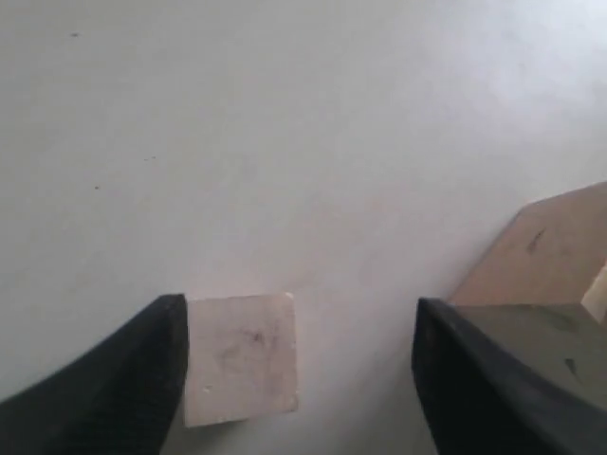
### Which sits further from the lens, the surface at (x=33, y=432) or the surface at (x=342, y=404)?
the surface at (x=342, y=404)

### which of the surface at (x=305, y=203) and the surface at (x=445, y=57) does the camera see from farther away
the surface at (x=445, y=57)

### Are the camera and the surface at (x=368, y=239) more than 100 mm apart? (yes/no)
yes

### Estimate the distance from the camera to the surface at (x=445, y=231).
240 mm

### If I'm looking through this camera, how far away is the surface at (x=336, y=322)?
213 mm

